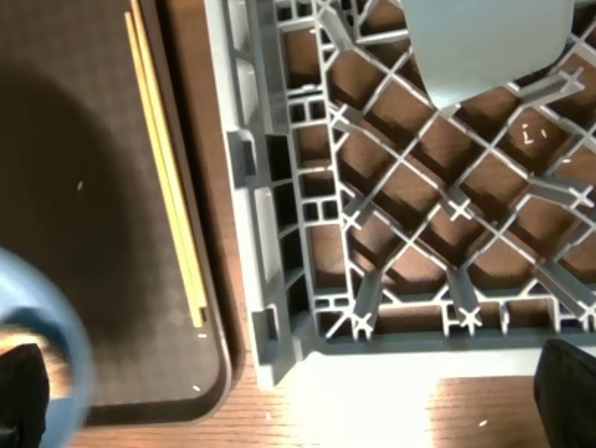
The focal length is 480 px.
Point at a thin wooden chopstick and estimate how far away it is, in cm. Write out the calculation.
Pixel: (178, 220)
Edge pixels: (131, 12), (202, 324)
Span in the image = sqrt((202 - 131)^2 + (324 - 12)^2) = 320 px
Physical span ≈ 23.8 cm
Distance from the camera = focal length * physical span / span in the image = 480 * 23.8 / 320 = 35.7 cm
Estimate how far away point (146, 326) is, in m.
0.378
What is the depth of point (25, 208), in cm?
39.3
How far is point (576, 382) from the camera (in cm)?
8.2
